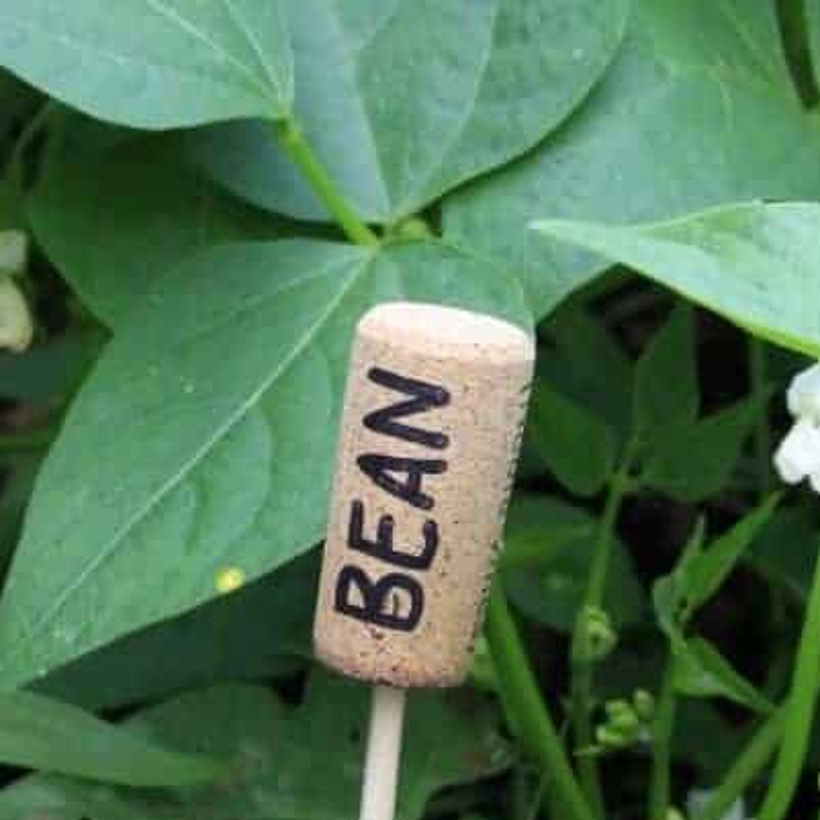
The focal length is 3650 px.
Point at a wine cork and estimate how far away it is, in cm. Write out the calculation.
Position in the image: (420, 491)
Edge pixels: (387, 684), (452, 307)
Size in pixels = sqrt((452 - 387)^2 + (684 - 307)^2) = 383 px
True size: about 4.3 cm
Depth = focal length * true size / size in pixels = 3650 * 4.3 / 383 = 41.0 cm
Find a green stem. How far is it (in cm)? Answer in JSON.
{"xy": [798, 692], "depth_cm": 48.8}
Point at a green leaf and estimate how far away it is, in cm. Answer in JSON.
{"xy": [291, 816], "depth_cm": 52.7}
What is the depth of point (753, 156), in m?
0.48
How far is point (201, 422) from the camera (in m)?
0.46
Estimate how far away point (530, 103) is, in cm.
48.4
